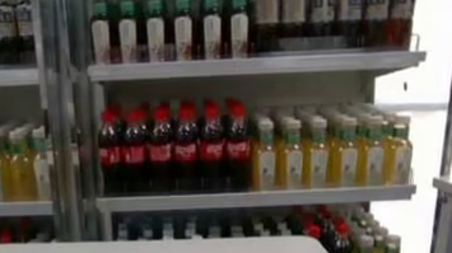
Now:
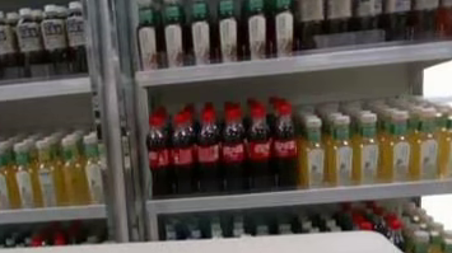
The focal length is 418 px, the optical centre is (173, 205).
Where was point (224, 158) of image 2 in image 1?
[176, 157]
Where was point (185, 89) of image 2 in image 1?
[139, 86]
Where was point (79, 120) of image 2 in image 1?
[27, 112]
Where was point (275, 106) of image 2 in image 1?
[230, 107]
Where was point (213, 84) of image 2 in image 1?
[167, 82]
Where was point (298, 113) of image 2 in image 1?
[252, 116]
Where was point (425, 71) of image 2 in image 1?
[377, 80]
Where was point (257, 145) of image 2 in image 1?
[210, 146]
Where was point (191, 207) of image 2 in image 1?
[143, 206]
